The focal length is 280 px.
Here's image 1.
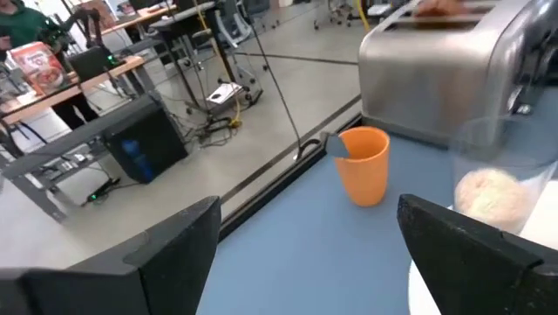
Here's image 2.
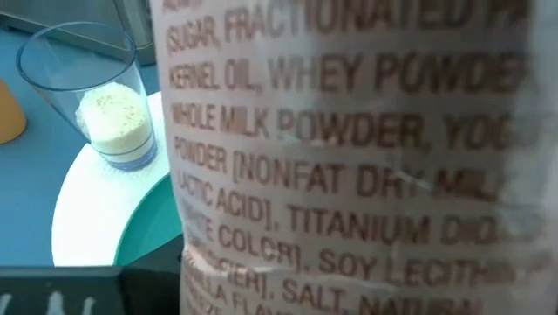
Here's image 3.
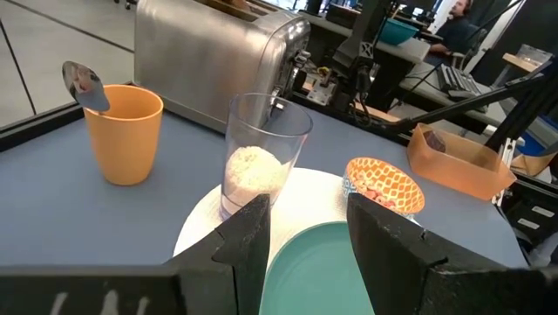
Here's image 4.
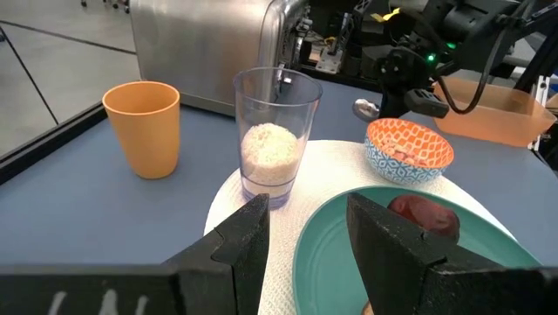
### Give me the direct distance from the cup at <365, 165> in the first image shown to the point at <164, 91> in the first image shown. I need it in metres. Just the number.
3.75

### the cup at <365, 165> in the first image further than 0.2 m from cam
yes

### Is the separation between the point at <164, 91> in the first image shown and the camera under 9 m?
yes

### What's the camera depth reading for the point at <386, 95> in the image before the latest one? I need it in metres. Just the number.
1.00

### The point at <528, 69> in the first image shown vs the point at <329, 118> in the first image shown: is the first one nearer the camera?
yes

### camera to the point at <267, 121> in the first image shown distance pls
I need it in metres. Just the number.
2.68

